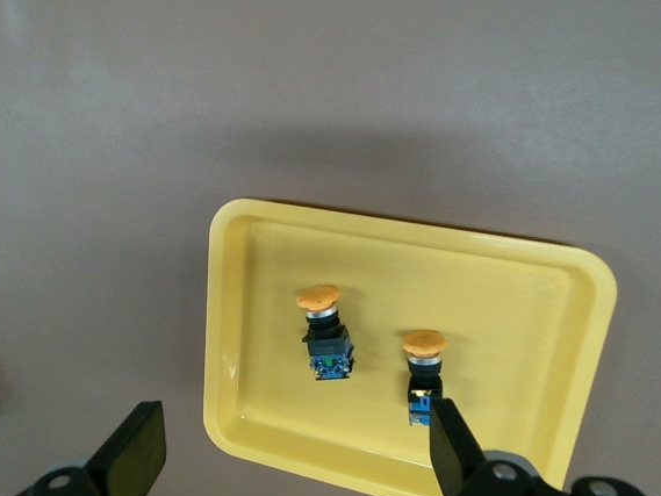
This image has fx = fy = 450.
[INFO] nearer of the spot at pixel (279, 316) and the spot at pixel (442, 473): The spot at pixel (442, 473).
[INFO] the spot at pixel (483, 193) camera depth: 14.3 inches.
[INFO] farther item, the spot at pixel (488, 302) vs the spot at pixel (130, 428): The spot at pixel (488, 302).
